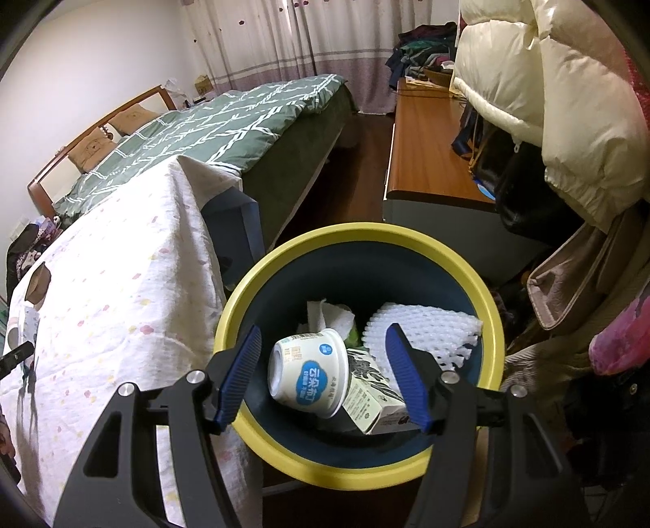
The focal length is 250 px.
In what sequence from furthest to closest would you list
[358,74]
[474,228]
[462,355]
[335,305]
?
1. [358,74]
2. [474,228]
3. [335,305]
4. [462,355]

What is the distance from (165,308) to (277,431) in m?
0.133

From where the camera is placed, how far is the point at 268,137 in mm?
822

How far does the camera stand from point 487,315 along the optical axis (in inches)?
6.56

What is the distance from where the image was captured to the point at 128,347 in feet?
0.451

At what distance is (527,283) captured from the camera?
8.63 inches

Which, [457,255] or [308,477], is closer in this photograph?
[308,477]

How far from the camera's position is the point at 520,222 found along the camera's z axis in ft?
0.837

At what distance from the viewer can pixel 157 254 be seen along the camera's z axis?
0.651 ft

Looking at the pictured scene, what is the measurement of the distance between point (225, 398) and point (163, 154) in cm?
144.6

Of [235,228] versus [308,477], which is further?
[235,228]

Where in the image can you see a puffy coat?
(548, 81)

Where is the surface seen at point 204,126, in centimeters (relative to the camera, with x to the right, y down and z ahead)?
(-70.3, -82.6, 118.7)

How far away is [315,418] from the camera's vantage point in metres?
0.218

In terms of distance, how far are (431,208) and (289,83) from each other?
1.805m

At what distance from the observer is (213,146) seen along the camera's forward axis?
0.806 m

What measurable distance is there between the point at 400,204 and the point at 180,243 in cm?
42.8

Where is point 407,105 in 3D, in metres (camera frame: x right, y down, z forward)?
(0.378, -0.717, 0.895)
